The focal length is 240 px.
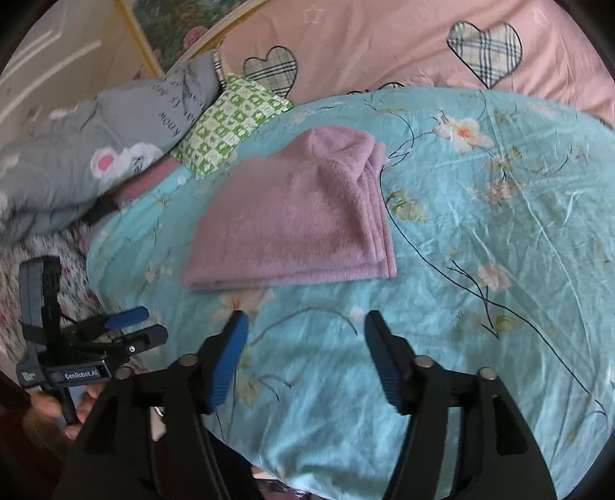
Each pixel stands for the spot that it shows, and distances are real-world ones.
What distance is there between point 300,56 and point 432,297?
2.052 ft

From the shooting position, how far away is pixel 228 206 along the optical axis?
10.61 inches

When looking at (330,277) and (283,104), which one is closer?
(330,277)

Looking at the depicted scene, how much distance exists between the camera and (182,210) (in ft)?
1.537

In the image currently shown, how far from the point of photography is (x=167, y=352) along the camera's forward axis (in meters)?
0.225

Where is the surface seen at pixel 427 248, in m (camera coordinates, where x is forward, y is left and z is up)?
(0.202, -0.115, 0.007)

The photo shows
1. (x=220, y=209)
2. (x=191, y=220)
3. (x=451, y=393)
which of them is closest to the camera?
(x=451, y=393)

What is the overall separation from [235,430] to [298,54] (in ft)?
2.401

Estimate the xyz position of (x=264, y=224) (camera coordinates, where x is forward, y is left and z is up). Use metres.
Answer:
(0.233, 0.040, 0.031)

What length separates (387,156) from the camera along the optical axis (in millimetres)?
318

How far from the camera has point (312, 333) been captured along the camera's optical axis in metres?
0.179

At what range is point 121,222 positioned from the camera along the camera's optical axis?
0.474m

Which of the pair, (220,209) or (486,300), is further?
(220,209)

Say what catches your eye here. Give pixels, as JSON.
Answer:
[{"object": "grey printed pillow", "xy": [96, 139]}]

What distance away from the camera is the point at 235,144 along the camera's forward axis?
1.904 feet

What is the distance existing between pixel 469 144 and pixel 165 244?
0.537 metres

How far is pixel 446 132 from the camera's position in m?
0.299

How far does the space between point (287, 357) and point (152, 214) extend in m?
0.545
